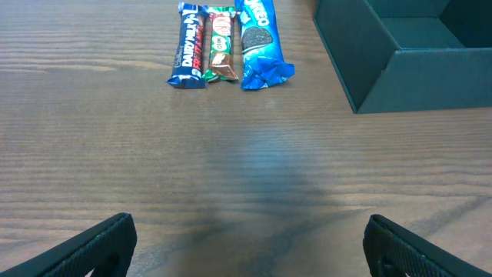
### Checking alignment with the blue oreo packet at x=269, y=71: does the arm go left or right?
right

### Checking alignment with the blue chocolate bar at x=185, y=79: does the arm go left or right?
left

### Distance from the jaw tips to the blue oreo packet at x=269, y=71 along the approach axis?
about 18.9 cm

### How far ahead of your fingertips is the blue chocolate bar at x=185, y=79, counting only the way the gripper faces?
about 19.1 cm

